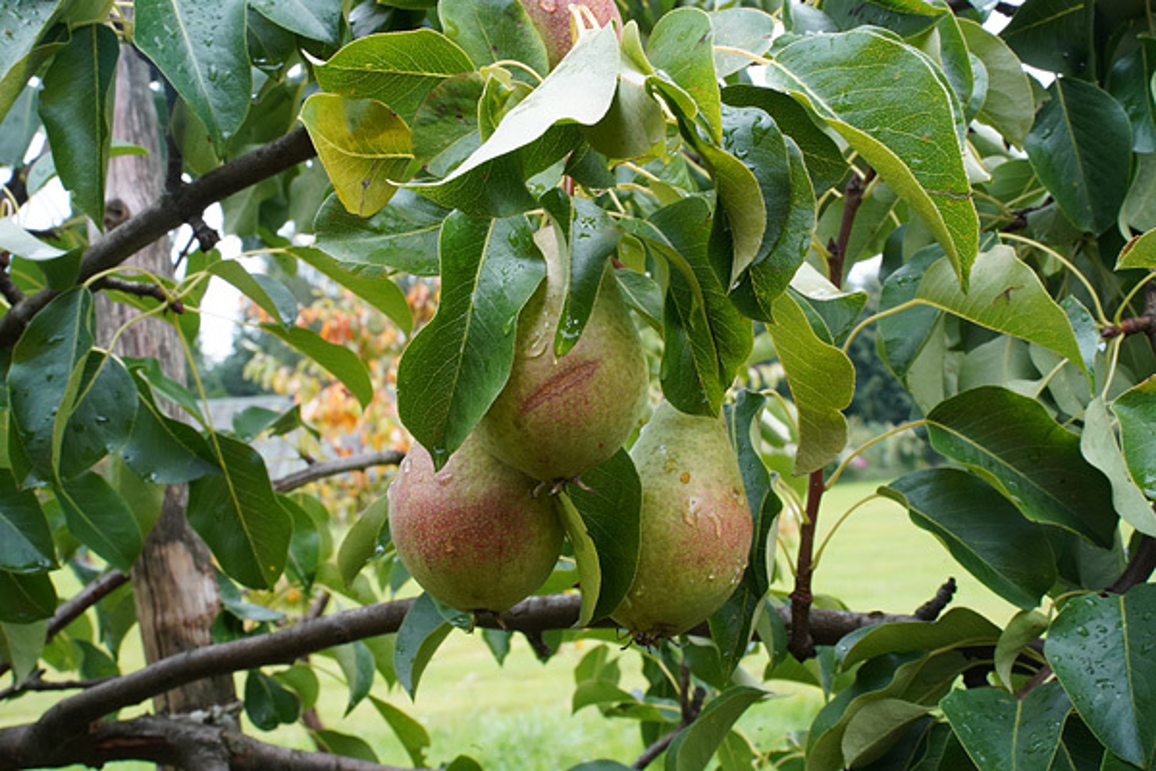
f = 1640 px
**Question:** What is the depth value of the twig seen at <817, 480>?
A) 1.330m
B) 0.770m
**Answer:** B)

**Question:** Judge whether the green leaf seen at <891, 124> lies more than 0.7m away from the camera.
A) No
B) Yes
**Answer:** A)

**Question:** hey which is further back, the pear seen at <684, 525> or the spot at <727, 629>
A) the pear seen at <684, 525>
B) the spot at <727, 629>
**Answer:** B)

**Question:** i need the depth for the spot at <105, 401>
A) 0.787m
B) 0.374m
**Answer:** A)

**Question:** Find the distance between the spot at <420, 114> and the camera.
A) 0.544m
B) 0.908m
**Answer:** A)

